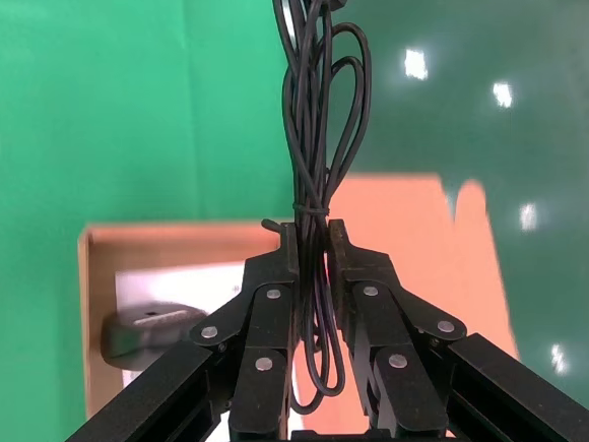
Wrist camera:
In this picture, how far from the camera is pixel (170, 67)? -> 0.412 meters
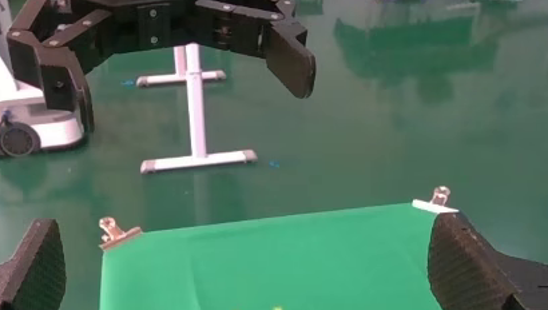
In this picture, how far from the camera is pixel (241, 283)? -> 0.843 meters
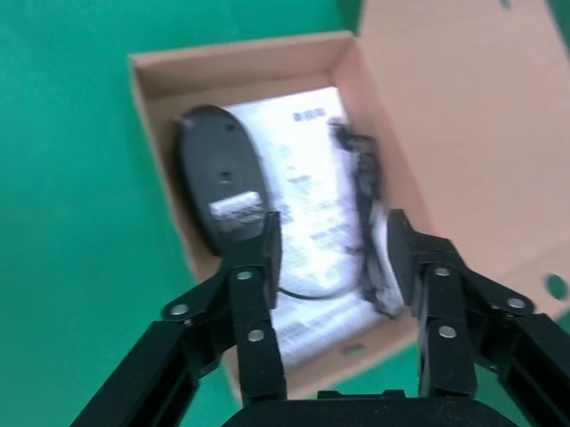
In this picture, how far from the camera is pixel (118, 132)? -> 0.297 meters
